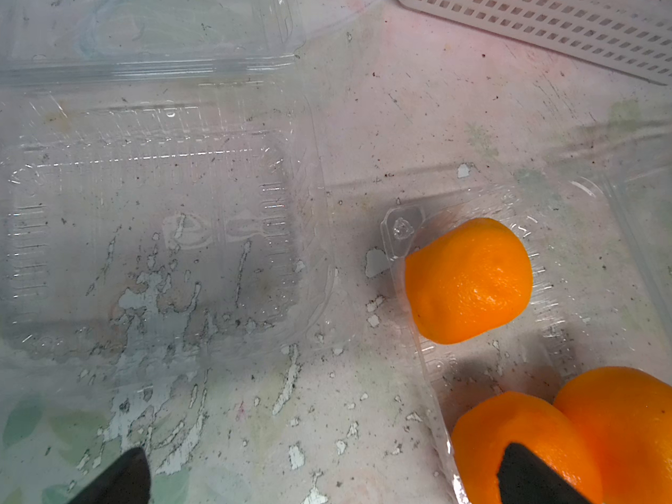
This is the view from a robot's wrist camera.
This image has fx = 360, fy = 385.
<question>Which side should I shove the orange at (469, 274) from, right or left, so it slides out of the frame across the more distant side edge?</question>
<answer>right</answer>
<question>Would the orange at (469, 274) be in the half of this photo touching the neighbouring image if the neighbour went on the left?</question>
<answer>no</answer>
